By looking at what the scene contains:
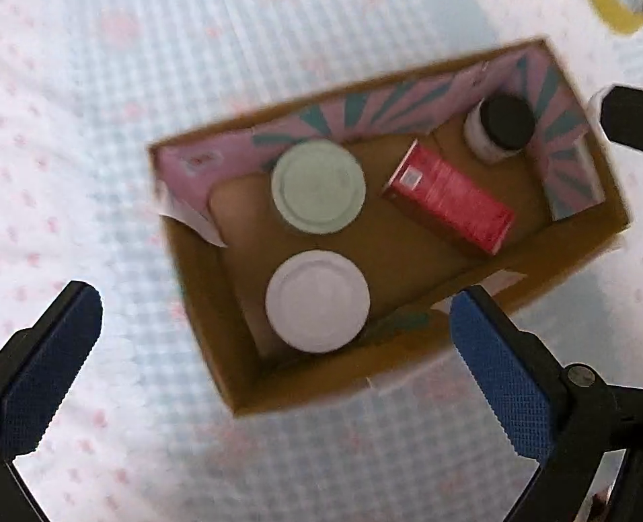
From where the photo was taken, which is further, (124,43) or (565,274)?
(124,43)

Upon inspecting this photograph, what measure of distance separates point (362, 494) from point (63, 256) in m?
0.329

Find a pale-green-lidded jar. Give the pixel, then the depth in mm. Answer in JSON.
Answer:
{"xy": [317, 183], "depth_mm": 293}

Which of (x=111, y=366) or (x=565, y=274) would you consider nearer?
(x=565, y=274)

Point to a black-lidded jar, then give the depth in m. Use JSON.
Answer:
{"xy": [506, 119], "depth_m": 0.306}

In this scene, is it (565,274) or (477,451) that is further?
(477,451)

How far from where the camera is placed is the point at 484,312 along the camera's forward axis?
0.336 feet

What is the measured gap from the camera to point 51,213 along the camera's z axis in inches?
12.02

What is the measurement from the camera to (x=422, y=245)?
33.5cm

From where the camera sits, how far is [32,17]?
303mm

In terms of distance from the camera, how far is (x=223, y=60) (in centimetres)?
32.6

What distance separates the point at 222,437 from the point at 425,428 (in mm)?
167

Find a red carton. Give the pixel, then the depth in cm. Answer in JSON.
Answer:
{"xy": [448, 196], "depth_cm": 30.4}

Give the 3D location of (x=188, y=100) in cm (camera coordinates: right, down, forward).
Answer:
(-11.4, -13.5, 32.2)

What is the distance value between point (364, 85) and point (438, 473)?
327 mm

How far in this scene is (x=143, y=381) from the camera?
308 mm

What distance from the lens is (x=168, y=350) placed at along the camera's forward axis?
31.2 centimetres

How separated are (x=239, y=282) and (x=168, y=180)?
0.344 feet

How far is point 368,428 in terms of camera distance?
1.070 feet

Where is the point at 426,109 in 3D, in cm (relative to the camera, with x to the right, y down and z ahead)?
(8.5, -11.4, 30.2)

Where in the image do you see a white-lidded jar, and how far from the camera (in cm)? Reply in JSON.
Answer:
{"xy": [317, 301], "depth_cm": 27.6}

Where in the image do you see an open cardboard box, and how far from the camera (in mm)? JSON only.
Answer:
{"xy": [577, 252], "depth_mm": 259}
